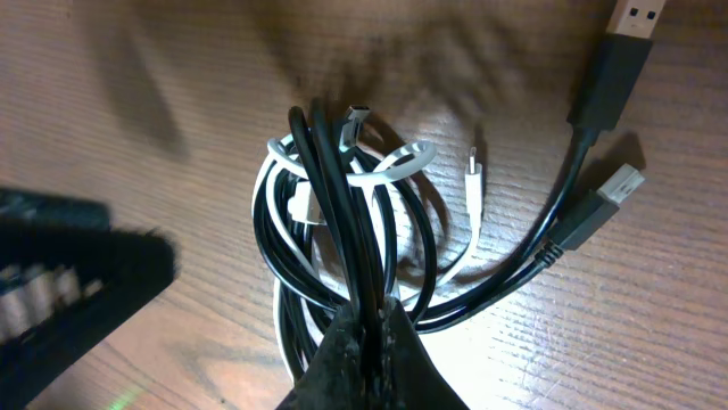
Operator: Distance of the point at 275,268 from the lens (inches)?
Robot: 5.8 inches
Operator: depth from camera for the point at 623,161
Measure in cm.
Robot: 12.2 centimetres
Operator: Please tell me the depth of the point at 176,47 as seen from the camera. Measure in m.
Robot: 0.172 metres
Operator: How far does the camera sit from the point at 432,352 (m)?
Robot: 0.169 metres
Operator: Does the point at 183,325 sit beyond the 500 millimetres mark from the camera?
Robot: nope
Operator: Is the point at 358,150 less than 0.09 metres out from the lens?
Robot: nope
